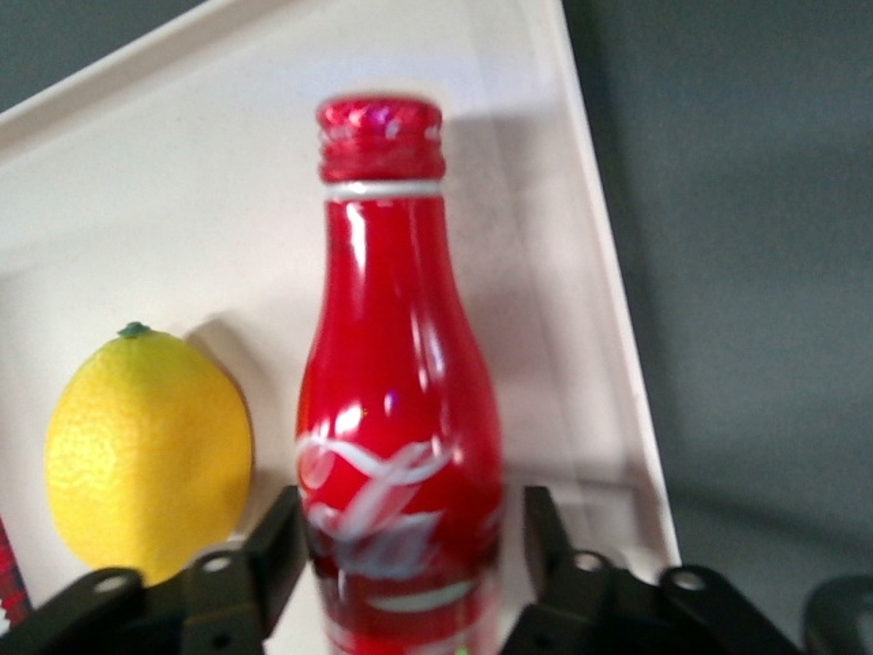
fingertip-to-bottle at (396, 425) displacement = left 0.0 cm, up 3.7 cm and back 3.4 cm
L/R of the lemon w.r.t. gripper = left
